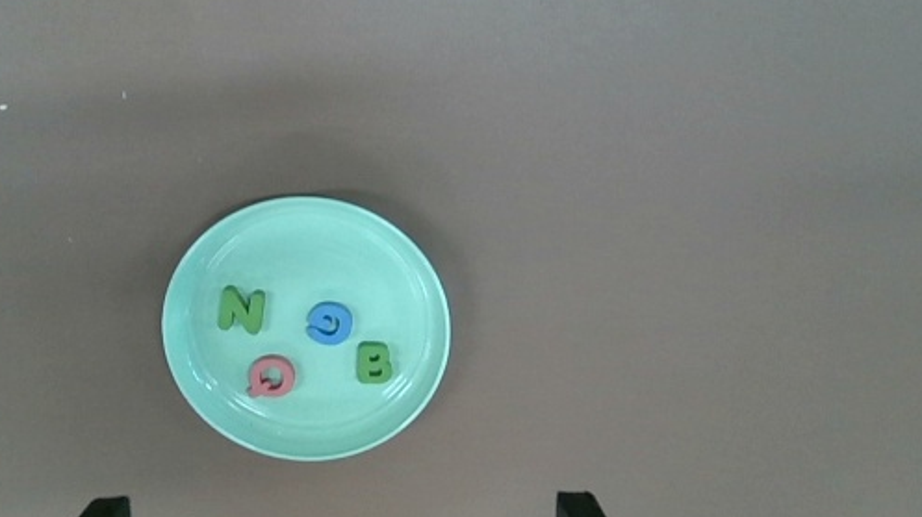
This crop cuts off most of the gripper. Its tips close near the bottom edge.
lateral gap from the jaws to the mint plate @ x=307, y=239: Left by 44 mm.
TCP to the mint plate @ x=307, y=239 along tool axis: 338 mm.
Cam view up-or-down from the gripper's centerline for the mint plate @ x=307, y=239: Up.
